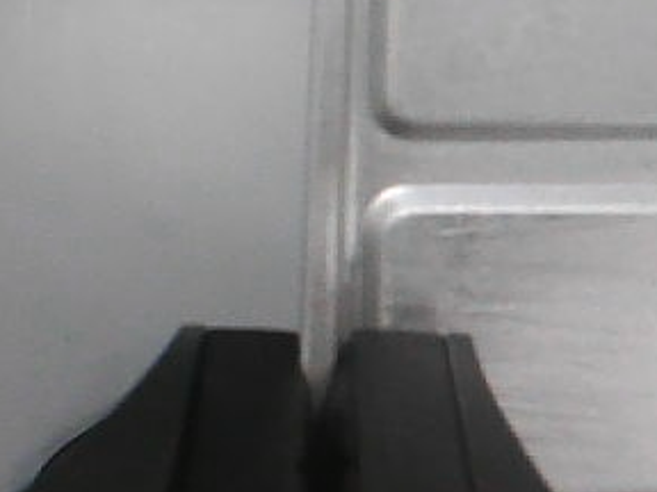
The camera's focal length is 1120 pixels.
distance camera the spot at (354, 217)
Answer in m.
Close to 0.131 m.
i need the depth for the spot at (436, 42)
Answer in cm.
It's about 13.2 cm away.
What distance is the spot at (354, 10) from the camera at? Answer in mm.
Maybe 129 mm.
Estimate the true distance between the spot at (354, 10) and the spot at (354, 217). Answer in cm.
It's about 2.4 cm.
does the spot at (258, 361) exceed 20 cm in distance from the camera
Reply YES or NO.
NO
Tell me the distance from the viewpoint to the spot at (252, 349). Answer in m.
I'd estimate 0.113 m.
